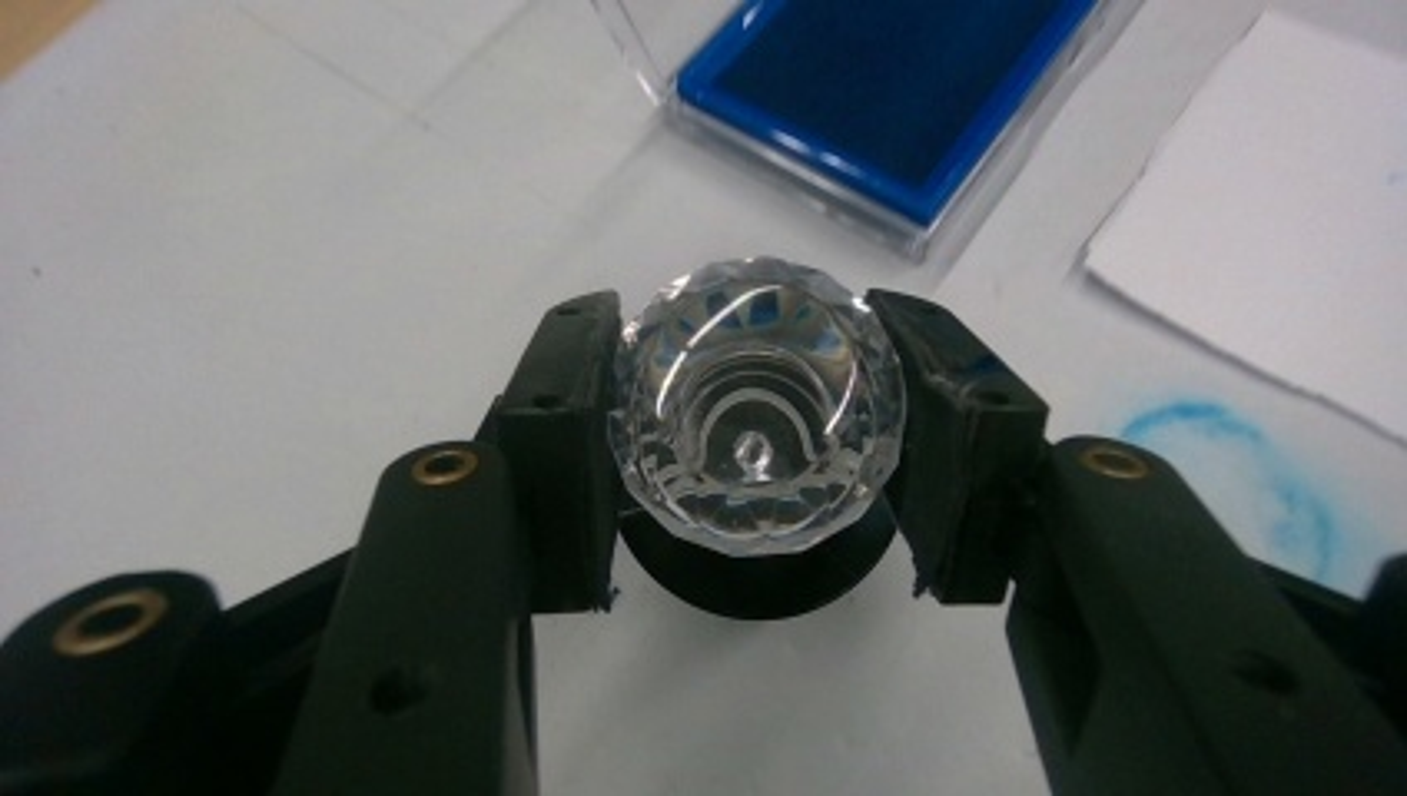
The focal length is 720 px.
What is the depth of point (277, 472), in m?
0.189
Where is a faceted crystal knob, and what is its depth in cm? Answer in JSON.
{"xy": [758, 379], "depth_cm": 9.1}
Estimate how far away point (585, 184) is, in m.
0.211
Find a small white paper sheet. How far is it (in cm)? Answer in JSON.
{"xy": [1249, 240], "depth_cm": 18.0}
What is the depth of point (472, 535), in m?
0.066
